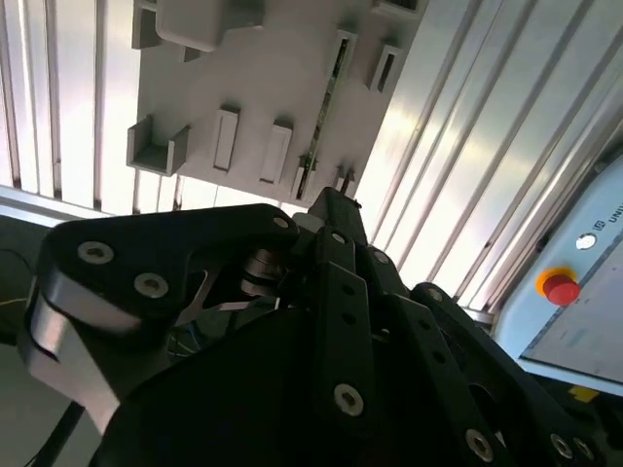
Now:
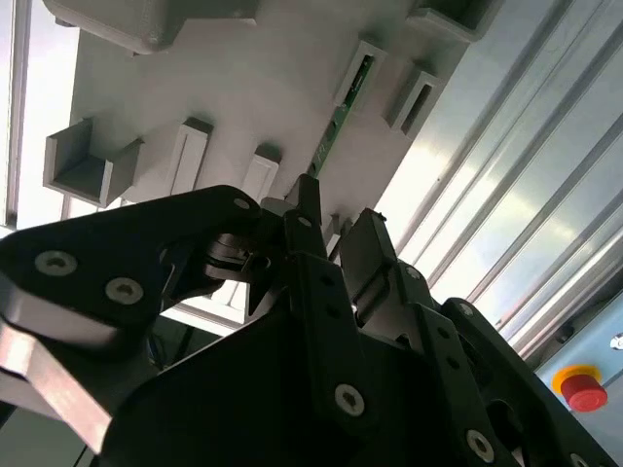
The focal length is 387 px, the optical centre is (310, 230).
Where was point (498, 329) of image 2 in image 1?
[488, 250]
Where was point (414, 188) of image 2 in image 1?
[398, 137]
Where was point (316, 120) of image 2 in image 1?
[315, 93]
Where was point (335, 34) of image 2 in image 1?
[320, 28]
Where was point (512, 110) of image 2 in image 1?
[463, 65]
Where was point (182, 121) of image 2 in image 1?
[218, 107]
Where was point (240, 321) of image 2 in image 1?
hidden
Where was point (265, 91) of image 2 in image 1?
[275, 77]
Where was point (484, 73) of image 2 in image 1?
[436, 40]
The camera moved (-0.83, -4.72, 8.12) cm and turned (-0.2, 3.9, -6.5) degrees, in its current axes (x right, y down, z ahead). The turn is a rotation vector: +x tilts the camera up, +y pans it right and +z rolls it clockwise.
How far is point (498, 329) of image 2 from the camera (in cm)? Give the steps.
Match in image 1: (488, 250)
Lens distortion: small
With the camera's turn undone = (488, 250) rotated by (0.2, -3.9, 6.5) degrees = (454, 266)
Disparity in y = 266 - 329 = -63 px
Pixels from centre = 266 - 230 = 36 px
Depth = (focal length * move down - pixels from centre * move ahead) / disparity = (387 * (-4.72) - 36 * 8.12) / (-63) = (-1826.64 - 292.32) / (-63) = -2118.96 / (-63) = 33.6 cm
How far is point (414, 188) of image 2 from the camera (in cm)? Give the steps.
Match in image 1: (398, 137)
Lens distortion: small
With the camera's turn undone = (398, 137) rotated by (0.2, -3.9, 6.5) degrees = (381, 146)
Disparity in y = 146 - 188 = -42 px
Pixels from centre = 146 - 230 = -84 px
Depth = (focal length * move down - pixels from centre * move ahead) / disparity = (387 * (-4.72) - (-84) * 8.12) / (-42) = (-1826.64 - (-682.08)) / (-42) = -1144.56 / (-42) = 27.3 cm
